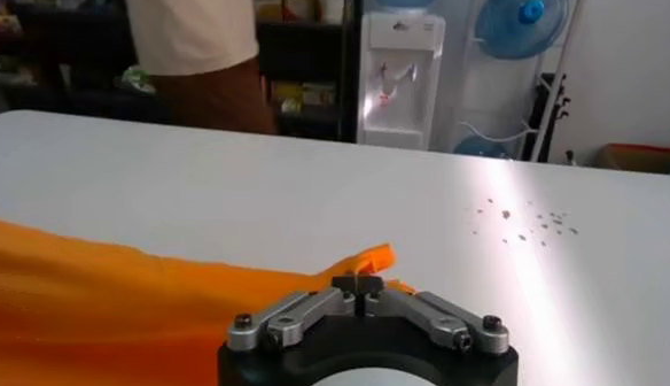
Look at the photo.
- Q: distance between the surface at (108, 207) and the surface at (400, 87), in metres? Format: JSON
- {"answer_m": 1.238}
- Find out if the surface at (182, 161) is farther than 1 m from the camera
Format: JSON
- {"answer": false}
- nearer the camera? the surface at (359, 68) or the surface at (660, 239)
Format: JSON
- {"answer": "surface at (660, 239)"}
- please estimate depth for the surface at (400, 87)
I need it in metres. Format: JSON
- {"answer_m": 1.472}
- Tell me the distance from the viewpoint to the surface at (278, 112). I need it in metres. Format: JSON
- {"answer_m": 1.703}
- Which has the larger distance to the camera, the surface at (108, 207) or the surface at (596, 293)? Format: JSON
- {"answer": "surface at (108, 207)"}
